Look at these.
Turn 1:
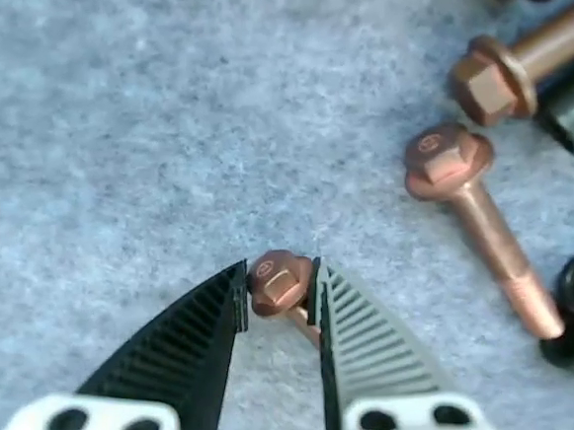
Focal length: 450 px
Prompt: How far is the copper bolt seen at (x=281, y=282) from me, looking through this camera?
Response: Approximately 112 millimeters.

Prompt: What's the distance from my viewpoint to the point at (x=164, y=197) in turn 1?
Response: 118 millimeters or so.

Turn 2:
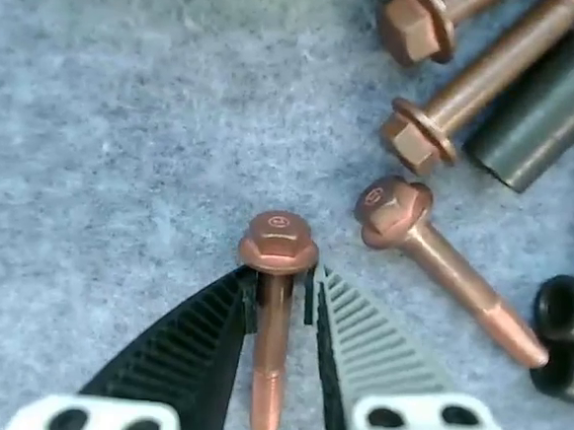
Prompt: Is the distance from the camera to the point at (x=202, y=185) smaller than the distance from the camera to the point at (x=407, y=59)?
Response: No.

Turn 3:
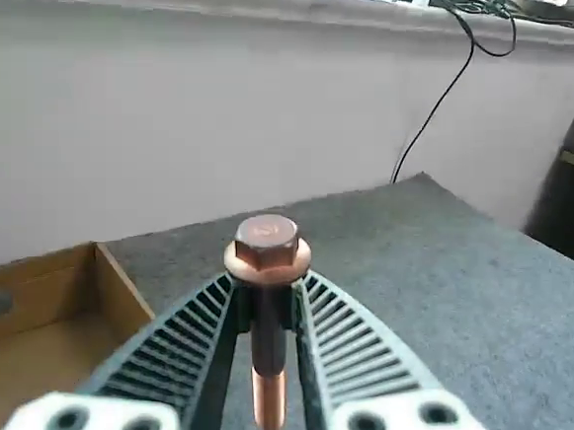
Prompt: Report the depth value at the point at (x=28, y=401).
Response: Its depth is about 294 millimeters.

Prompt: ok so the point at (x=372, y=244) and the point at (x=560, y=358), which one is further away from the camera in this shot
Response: The point at (x=372, y=244) is deeper.

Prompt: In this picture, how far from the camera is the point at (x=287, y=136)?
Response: I'd estimate 537 millimeters.

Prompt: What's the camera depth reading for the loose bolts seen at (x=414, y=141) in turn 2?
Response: That's 98 millimeters.

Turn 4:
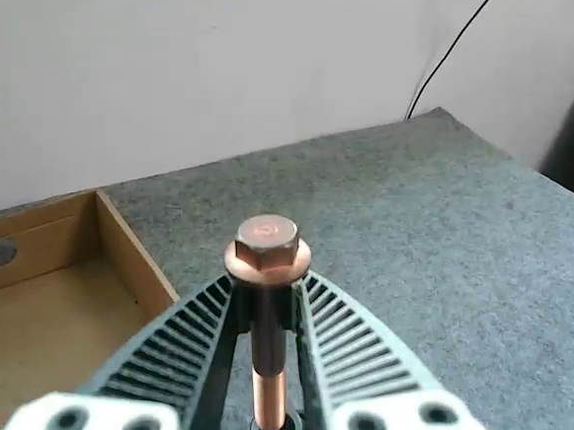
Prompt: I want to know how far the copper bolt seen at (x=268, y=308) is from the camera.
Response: Roughly 114 millimeters.

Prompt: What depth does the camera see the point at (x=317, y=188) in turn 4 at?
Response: It's 503 millimeters away.

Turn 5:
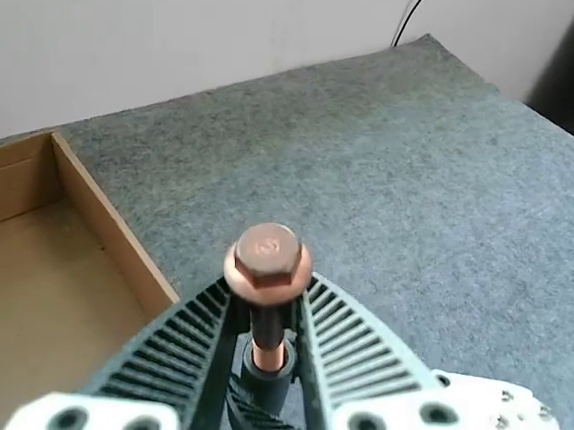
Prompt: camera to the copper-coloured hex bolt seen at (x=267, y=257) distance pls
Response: Roughly 110 millimeters from the viewpoint.

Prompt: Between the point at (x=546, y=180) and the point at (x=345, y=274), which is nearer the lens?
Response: That would be the point at (x=345, y=274).

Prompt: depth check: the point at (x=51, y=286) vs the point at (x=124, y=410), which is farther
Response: That would be the point at (x=51, y=286).

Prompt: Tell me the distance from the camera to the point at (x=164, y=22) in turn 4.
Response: 386 millimeters.

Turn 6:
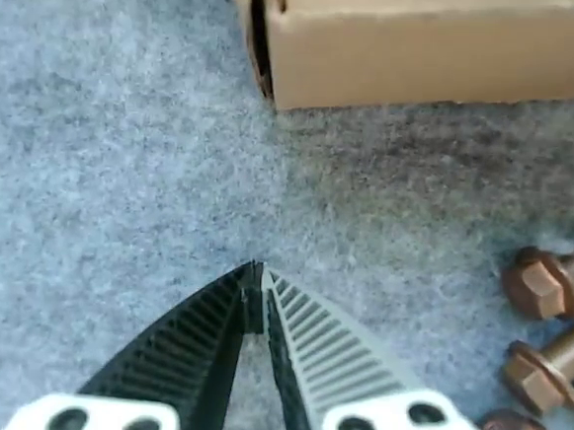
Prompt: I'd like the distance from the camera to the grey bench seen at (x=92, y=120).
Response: About 123 millimeters from the camera.

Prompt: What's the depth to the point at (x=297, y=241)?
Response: Looks like 123 millimeters.

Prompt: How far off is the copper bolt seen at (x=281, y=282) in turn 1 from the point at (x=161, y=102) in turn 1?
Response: It comes to 53 millimeters.

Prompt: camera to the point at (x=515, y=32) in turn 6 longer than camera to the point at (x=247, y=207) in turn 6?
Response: No.

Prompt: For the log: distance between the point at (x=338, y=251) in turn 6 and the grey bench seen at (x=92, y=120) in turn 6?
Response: roughly 77 millimeters

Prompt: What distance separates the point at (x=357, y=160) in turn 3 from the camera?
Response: Approximately 632 millimeters.

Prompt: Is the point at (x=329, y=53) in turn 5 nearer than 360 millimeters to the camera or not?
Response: No.

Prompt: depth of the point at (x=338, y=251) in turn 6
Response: It's 123 millimeters away.

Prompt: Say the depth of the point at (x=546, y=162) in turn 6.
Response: 124 millimeters, roughly.

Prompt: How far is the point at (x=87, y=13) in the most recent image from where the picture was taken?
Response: 122 millimeters or so.

